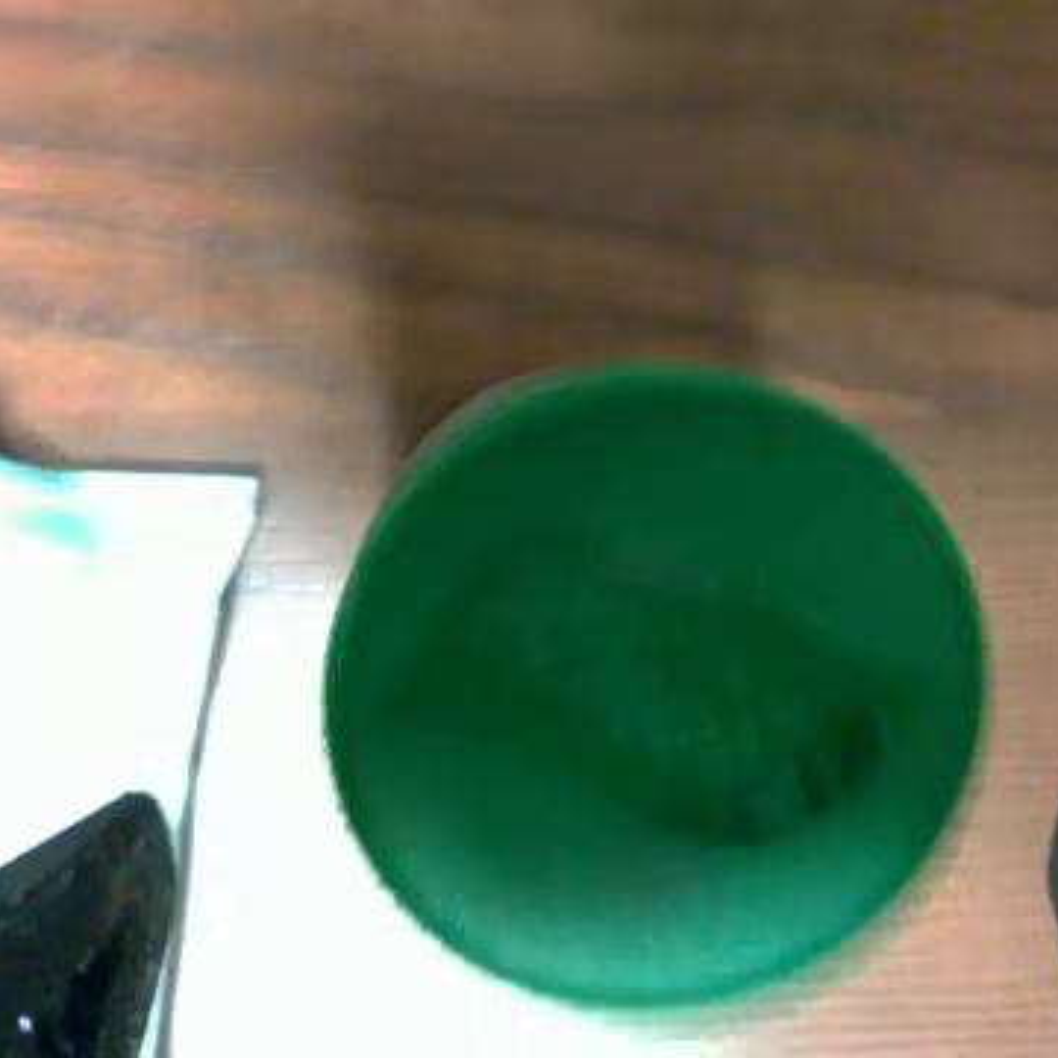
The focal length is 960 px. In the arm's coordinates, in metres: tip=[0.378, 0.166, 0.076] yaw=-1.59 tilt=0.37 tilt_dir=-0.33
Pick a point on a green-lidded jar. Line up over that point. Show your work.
Green-lidded jar: pixel (653, 674)
Going straight down, the gripper lands at: (595, 874)
Offset right in the image ≈ 0.006 m
Offset up in the image ≈ 0.020 m
Image right, in the arm's axes = (cos(yaw), sin(yaw)) = (cos(-1.59), sin(-1.59)) = (-0.019, -1.000)
Image up, in the arm's axes = (-sin(yaw), cos(yaw)) = (1.000, -0.019)
Move = offset right × image right + offset up × image up = 0.006 × (-0.019, -1.000) + 0.020 × (1.000, -0.019) = (0.020, -0.006) m
Goal = tip + move = (0.378, 0.166) + (0.020, -0.006) = (0.398, 0.160) m
Length of the move = √(0.020² + (-0.006)²) = 0.021 m
Lined up before the move (within 0.02 m)? 0.021 ≥ 0.02, so no
